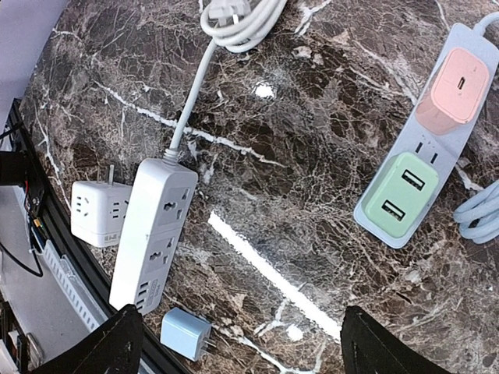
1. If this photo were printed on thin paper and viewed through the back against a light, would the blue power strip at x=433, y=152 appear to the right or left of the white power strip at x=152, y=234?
left
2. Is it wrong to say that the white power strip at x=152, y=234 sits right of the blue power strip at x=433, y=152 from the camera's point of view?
yes
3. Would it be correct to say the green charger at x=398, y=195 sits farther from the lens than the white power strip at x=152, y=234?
no
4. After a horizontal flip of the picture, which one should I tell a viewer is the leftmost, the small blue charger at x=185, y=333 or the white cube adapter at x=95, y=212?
the small blue charger
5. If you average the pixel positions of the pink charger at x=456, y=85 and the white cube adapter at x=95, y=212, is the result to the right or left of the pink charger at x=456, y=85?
left
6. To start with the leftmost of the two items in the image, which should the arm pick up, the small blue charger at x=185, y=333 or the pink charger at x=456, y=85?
the small blue charger
